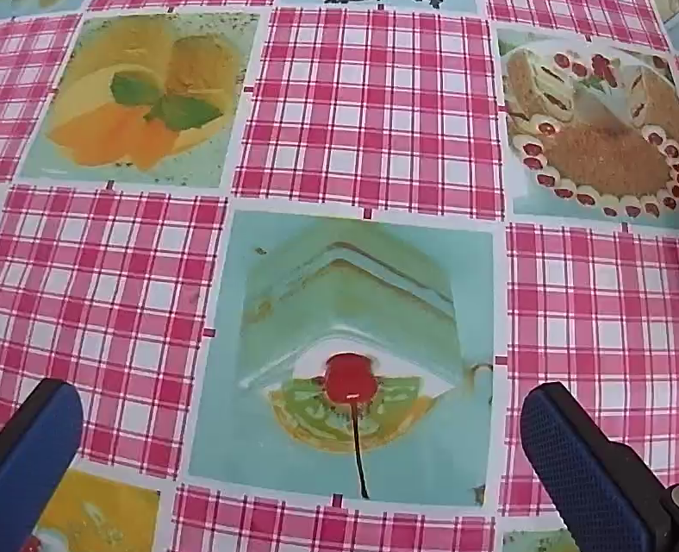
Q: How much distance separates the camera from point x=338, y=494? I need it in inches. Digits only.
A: 7.5
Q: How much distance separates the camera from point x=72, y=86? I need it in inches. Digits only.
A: 10.2
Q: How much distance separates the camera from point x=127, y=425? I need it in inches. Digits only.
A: 7.8
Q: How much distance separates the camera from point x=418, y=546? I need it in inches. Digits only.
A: 7.2
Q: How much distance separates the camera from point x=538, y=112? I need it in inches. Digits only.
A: 9.7
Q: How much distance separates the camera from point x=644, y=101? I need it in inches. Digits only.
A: 9.8
